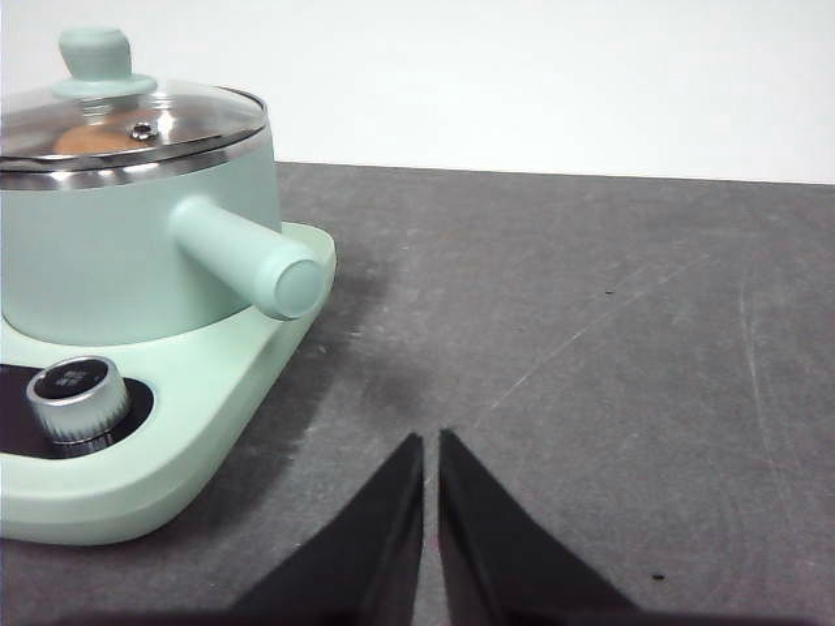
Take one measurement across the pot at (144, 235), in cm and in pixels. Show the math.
True size ≈ 13.3 cm
Edge pixels: (158, 80), (165, 335)
Size in pixels = √((165 - 158)² + (335 - 80)²) = 255 px
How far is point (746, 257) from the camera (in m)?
0.50
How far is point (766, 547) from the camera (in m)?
0.26
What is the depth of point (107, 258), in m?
0.27
